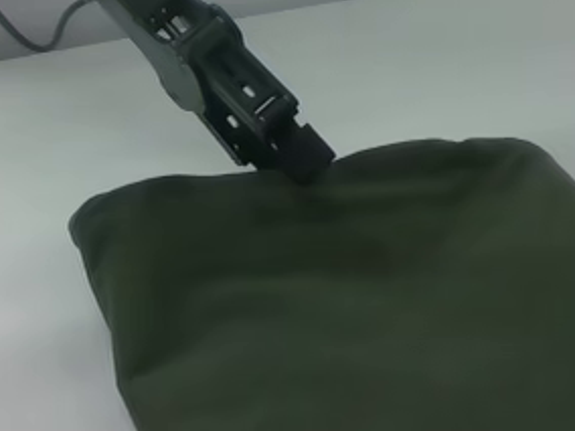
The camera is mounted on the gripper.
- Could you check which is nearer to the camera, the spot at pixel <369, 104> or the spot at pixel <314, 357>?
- the spot at pixel <314, 357>
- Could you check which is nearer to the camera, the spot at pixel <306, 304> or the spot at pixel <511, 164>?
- the spot at pixel <306, 304>
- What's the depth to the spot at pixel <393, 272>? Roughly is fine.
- 50 cm
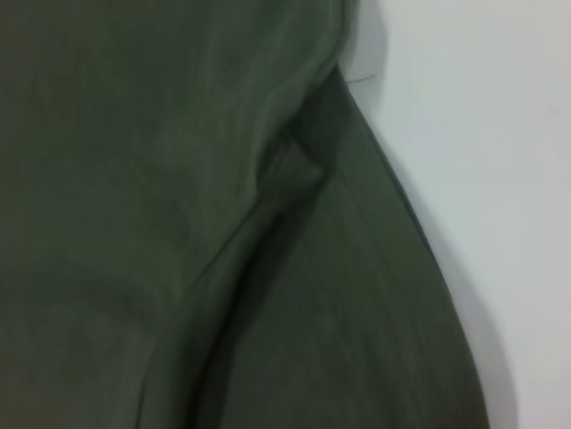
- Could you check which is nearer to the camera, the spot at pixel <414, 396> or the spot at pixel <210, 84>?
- the spot at pixel <414, 396>
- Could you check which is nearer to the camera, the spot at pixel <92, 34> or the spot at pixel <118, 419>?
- the spot at pixel <118, 419>
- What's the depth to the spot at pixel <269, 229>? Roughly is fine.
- 22 cm
